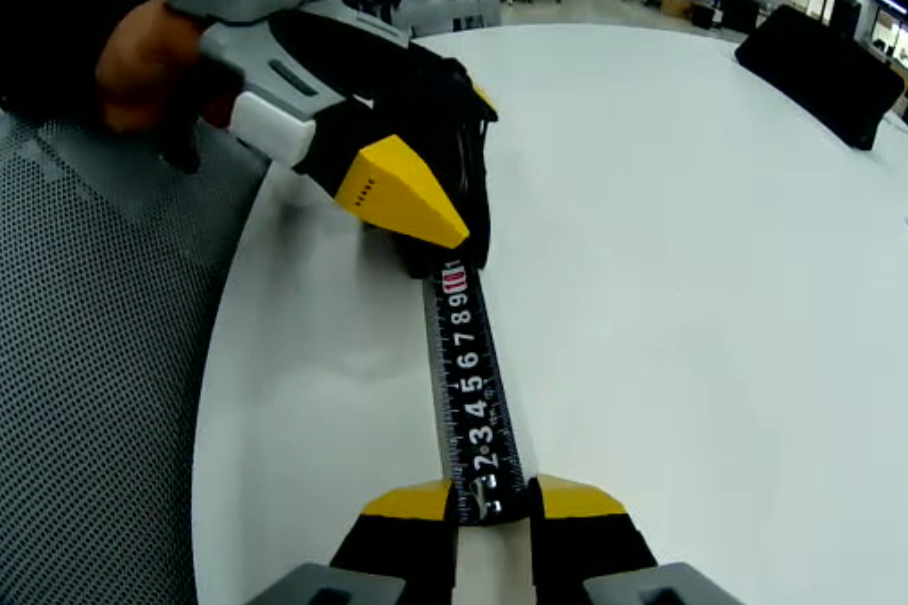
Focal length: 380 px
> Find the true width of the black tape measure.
2.4cm.
